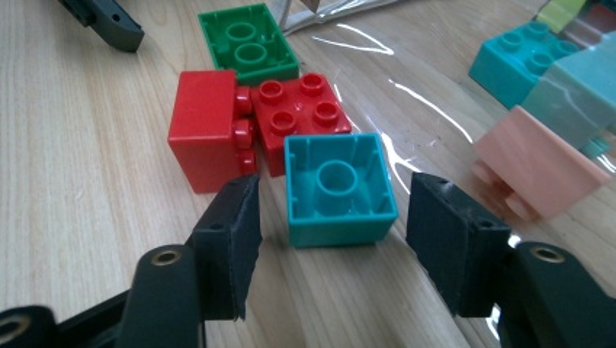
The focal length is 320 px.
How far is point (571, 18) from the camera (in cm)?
14.0
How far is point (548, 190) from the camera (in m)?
0.094
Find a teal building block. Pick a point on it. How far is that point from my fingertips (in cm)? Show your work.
Where the fingertips would meet: pixel (332, 192), depth ≈ 11.2 cm
Teal building block: pixel (340, 203), depth ≈ 9.7 cm
Ahead = object depth - fingertip depth = 9.7 - 11.2 = -1.5 cm
Right of the fingertips ≈ 0.1 cm
Down from the fingertips ≈ 0.2 cm
Total distance = sqrt(ahead^2 + right^2 + down^2) = sqrt((-1.5)^2 + 0.1^2 + 0.2^2) = 1.5 cm
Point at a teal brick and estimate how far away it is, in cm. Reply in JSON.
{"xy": [516, 55], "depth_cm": 14.0}
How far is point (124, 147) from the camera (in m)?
0.129
